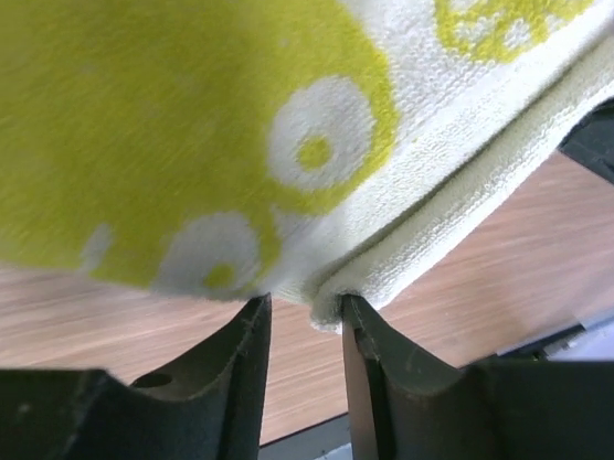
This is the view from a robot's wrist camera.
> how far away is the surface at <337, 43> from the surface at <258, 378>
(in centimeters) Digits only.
7.7
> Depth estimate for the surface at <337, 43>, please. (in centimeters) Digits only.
8.4
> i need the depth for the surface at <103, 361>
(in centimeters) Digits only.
14.8
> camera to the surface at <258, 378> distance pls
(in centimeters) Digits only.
10.5
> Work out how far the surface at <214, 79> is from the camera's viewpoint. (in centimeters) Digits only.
8.2
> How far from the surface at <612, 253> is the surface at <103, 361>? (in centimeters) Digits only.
36.8
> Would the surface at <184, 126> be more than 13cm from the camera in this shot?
no
